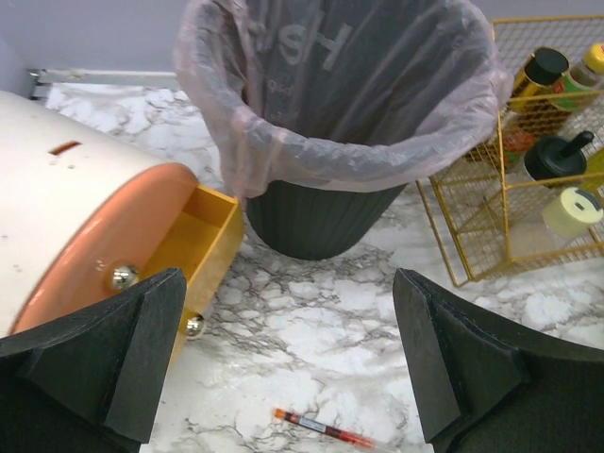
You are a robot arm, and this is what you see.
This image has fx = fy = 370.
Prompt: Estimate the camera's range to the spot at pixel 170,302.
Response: The distance between the lens and the spot at pixel 170,302 is 13.2cm.

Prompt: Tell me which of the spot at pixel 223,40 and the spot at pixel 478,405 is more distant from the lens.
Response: Between the spot at pixel 223,40 and the spot at pixel 478,405, the greater distance from the camera belongs to the spot at pixel 223,40.

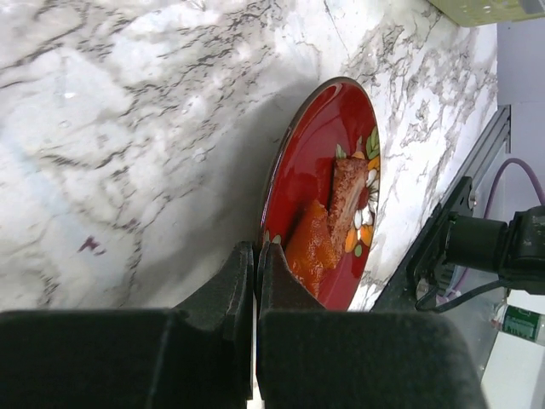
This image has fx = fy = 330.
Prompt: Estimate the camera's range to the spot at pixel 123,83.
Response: The distance between the lens and the spot at pixel 123,83 is 13.1cm.

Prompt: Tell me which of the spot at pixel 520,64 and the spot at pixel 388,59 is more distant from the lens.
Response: Between the spot at pixel 520,64 and the spot at pixel 388,59, the greater distance from the camera belongs to the spot at pixel 520,64.

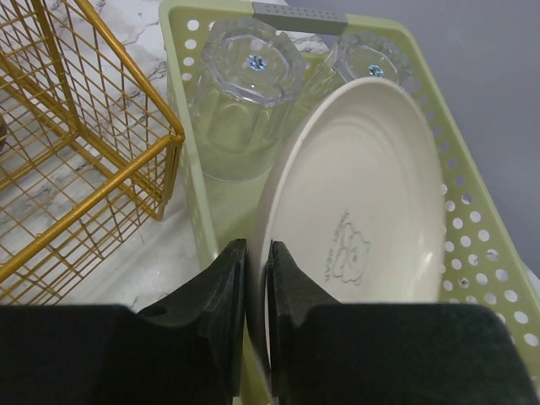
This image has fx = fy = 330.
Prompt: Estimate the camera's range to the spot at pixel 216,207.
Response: The distance between the lens and the spot at pixel 216,207 is 25.3cm.

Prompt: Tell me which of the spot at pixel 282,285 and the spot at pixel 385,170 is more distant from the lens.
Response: Between the spot at pixel 282,285 and the spot at pixel 385,170, the greater distance from the camera belongs to the spot at pixel 385,170.

